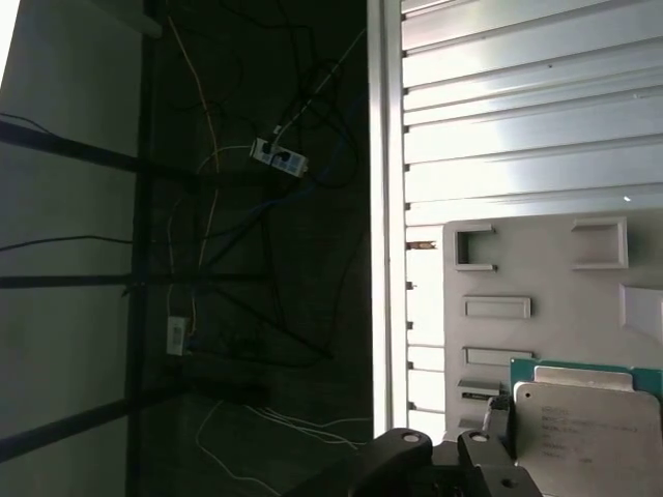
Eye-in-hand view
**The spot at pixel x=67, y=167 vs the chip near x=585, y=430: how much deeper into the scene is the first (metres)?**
1.17

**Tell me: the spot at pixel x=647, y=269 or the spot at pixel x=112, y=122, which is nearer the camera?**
spot at pixel x=647, y=269

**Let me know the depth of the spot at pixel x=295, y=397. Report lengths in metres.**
1.28

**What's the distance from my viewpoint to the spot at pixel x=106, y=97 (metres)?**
1.45

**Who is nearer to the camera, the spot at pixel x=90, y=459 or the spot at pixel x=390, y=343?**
spot at pixel x=390, y=343

